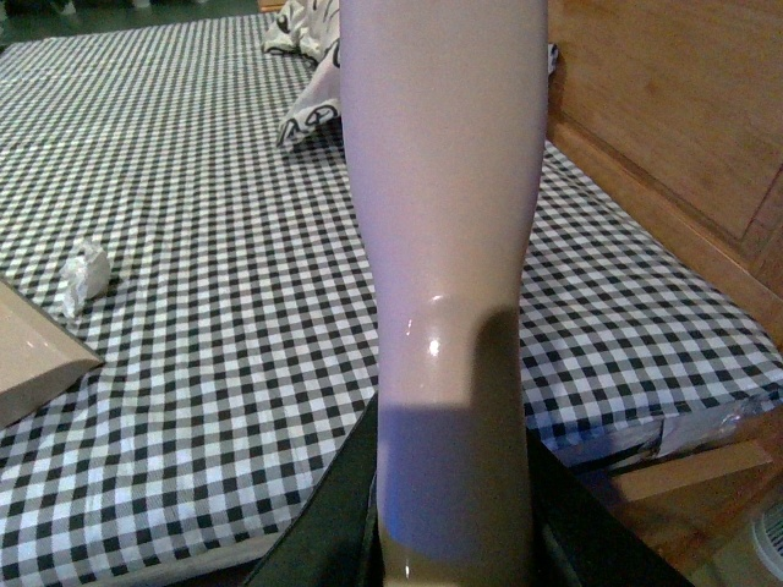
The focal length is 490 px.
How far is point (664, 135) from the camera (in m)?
0.551
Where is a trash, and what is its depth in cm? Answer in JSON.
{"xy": [82, 278], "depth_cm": 48.9}
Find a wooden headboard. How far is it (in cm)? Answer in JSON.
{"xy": [685, 110], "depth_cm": 51.8}
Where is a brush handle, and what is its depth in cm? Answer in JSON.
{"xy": [445, 209], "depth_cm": 8.1}
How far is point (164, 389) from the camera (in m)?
0.421
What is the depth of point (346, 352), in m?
0.446
